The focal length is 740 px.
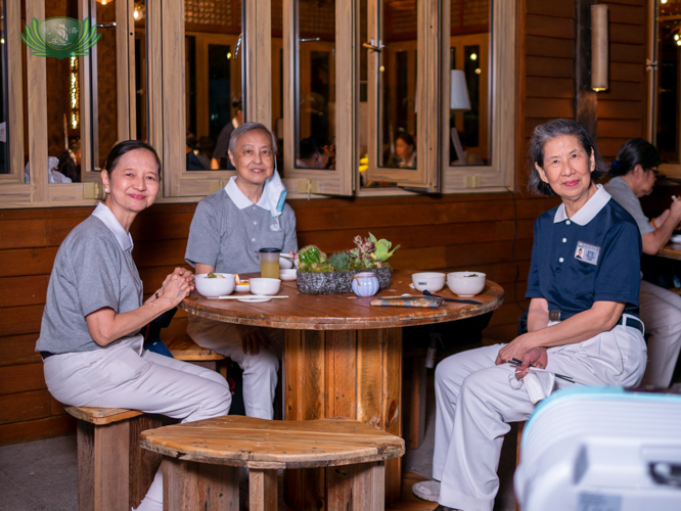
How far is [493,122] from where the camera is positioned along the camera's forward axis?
15.6 ft

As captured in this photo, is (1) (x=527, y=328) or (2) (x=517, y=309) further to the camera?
(2) (x=517, y=309)

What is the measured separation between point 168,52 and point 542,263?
7.07ft

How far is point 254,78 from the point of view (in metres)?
3.87

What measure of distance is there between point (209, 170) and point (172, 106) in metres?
0.37

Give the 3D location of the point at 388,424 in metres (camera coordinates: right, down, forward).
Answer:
(0.16, 0.58, 2.51)

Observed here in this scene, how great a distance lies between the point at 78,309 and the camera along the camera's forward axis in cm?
229

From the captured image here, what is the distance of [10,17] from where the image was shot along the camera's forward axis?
3225mm

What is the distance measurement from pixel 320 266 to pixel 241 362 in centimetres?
79

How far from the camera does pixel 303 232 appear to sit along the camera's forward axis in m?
3.98

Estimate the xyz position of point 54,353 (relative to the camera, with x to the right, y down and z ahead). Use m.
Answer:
(-0.90, 0.31, 2.32)

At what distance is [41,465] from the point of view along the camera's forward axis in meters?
3.10

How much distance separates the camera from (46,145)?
3320 mm

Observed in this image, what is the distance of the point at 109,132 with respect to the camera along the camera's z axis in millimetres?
3590

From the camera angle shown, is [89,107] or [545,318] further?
[89,107]

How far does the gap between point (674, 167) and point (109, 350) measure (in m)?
4.54

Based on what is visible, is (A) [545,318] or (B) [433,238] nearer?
(A) [545,318]

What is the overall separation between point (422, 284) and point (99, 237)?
1.06 metres

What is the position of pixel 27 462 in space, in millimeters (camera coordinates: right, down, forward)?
(-1332, 880, 3135)

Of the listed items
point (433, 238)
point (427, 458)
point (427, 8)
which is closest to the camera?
point (427, 458)

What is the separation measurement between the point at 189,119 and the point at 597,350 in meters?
7.04

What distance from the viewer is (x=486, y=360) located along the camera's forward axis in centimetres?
259

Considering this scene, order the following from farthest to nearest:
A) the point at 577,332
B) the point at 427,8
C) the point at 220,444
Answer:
the point at 427,8, the point at 577,332, the point at 220,444
